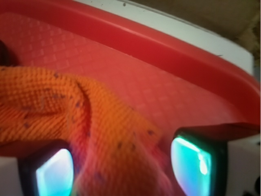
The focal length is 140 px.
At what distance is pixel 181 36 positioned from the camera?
0.122 meters

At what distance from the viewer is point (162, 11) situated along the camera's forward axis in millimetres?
134
